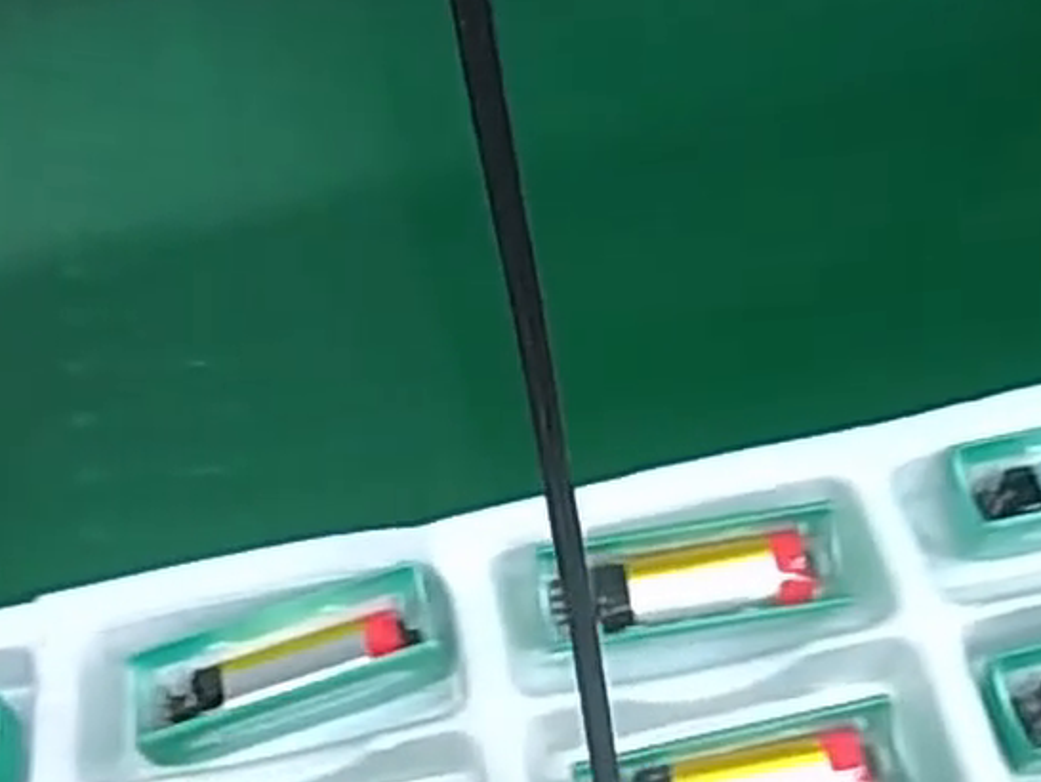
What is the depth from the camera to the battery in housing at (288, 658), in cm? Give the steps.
Edges: (159, 701), (411, 625)
True size parallel to the image plane ≈ 6.9 cm
Size in pixels = √((411 − 159)² + (701 − 625)²) = 263 px
Focal length ≈ 1340 px
Distance = focal length × true size / size in pixels = 1340 × 6.9 / 263 = 35.2 cm
